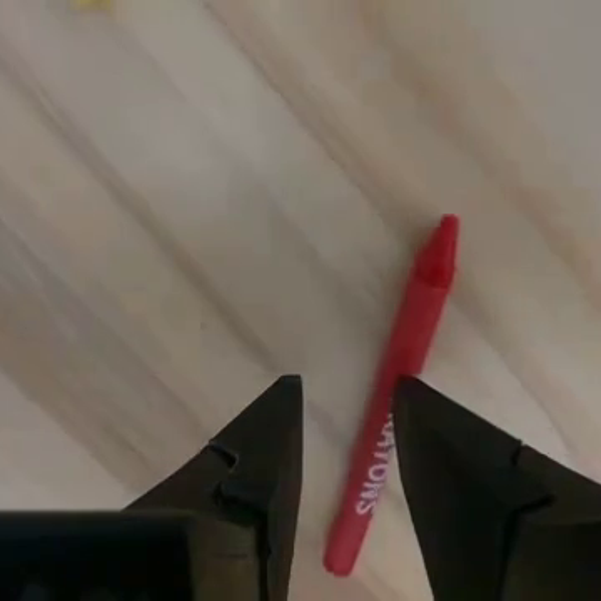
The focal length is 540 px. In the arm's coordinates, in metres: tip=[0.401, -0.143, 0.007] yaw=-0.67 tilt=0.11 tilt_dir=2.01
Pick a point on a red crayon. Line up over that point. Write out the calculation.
Red crayon: at (428, 289)
Where the gripper would land: (355, 379)
Gap right in the image ≈ 0.014 m
Gap up in the image ≈ 0.021 m
Image right, in the arm's axes = (cos(yaw), sin(yaw)) = (cos(-0.67), sin(-0.67)) = (0.784, -0.621)
Image up, in the arm's axes = (-sin(yaw), cos(yaw)) = (0.621, 0.784)
Move = gap right × image right + gap up × image up = 0.014 × (0.784, -0.621) + 0.021 × (0.621, 0.784) = (0.024, 0.008) m
Goal = tip + move = (0.401, -0.143) + (0.024, 0.008) = (0.425, -0.135) m
Distance to move = √(0.024² + 0.008²) = 0.025 m
Lined up before moving (within 0.02 m)? 0.025 ≥ 0.02, so no
